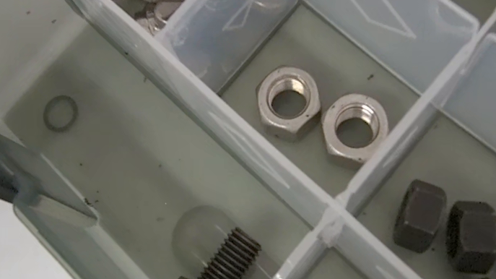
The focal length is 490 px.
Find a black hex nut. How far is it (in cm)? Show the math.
Location: (473, 226)
Edges: (472, 201), (472, 272)
Apparent span = 272 − 201 = 71 px
Actual span ≈ 2.2 cm
Depth = focal length × actual span / apparent span = 490 × 2.2 / 71 = 15.2 cm
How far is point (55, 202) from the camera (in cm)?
16.7
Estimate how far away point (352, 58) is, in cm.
19.7
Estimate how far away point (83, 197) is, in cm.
20.0
